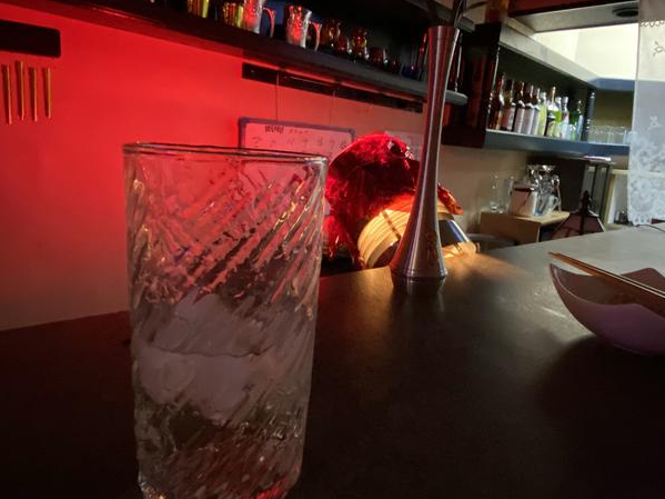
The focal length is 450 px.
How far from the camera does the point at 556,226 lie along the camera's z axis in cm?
271

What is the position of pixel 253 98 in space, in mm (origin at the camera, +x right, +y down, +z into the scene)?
(-270, -531, 1590)

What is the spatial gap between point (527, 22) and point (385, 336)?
9.34ft

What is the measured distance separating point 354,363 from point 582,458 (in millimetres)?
181

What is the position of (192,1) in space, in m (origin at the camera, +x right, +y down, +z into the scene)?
(-0.37, -0.66, 1.22)

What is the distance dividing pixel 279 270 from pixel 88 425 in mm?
161

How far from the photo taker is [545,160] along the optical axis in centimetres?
323

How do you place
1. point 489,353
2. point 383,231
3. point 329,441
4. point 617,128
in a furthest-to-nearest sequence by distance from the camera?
point 617,128 > point 383,231 > point 489,353 > point 329,441

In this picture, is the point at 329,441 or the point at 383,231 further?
the point at 383,231

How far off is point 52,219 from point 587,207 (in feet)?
8.36

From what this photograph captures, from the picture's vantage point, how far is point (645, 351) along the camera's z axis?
1.33 ft

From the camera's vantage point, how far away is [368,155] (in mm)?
1035

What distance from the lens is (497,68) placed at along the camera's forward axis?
7.90 feet

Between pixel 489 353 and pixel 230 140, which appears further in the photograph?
pixel 230 140

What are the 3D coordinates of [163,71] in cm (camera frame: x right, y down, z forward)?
(-49, -53, 137)

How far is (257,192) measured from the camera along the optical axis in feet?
0.72

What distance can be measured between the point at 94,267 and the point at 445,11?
61.7 inches

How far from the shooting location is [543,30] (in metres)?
2.71

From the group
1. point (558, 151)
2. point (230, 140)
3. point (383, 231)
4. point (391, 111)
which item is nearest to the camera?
point (383, 231)

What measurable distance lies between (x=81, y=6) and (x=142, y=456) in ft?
3.66

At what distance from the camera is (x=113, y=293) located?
4.70ft

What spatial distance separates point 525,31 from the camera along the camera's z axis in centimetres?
264
